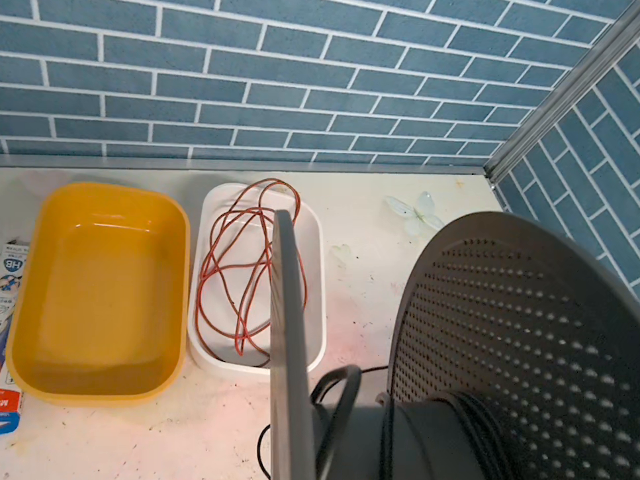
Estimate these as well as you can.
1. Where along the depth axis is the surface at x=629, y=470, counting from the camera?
About 8.3 cm from the camera.
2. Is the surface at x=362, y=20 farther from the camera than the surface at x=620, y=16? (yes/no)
no
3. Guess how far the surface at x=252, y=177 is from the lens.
The depth is 70.8 cm.
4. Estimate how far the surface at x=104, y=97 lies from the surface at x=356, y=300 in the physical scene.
I'd say 42.9 cm.
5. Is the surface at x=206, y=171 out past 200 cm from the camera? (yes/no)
no
